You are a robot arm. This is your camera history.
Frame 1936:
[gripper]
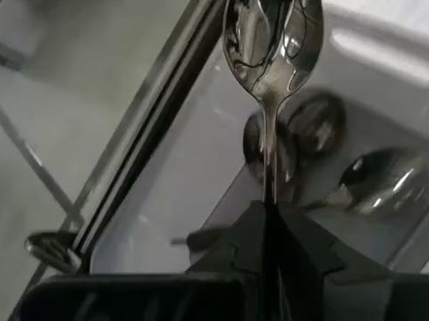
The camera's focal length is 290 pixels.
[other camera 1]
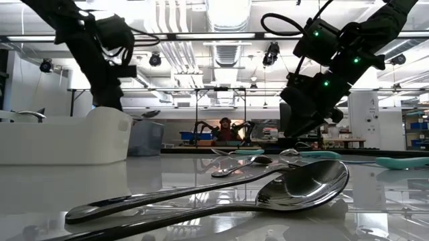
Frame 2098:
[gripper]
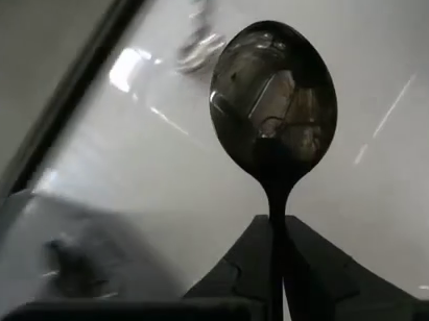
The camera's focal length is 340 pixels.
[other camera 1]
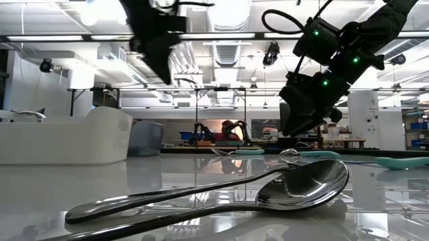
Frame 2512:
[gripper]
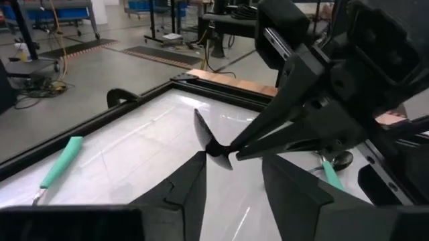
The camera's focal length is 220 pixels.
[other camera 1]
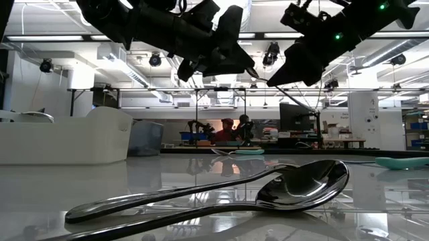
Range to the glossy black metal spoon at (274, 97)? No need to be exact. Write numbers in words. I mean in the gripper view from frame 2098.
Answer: nine centimetres
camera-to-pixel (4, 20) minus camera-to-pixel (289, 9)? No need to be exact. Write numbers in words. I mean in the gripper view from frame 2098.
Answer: one hundred seventy-four centimetres
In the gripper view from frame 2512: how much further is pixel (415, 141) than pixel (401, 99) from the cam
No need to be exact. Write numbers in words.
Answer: twenty-nine centimetres
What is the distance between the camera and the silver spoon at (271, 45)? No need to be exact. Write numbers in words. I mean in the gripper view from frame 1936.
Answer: nine centimetres
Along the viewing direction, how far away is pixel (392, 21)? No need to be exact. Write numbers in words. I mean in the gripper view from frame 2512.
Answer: eleven centimetres
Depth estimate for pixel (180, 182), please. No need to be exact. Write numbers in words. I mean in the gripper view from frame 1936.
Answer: twenty-seven centimetres
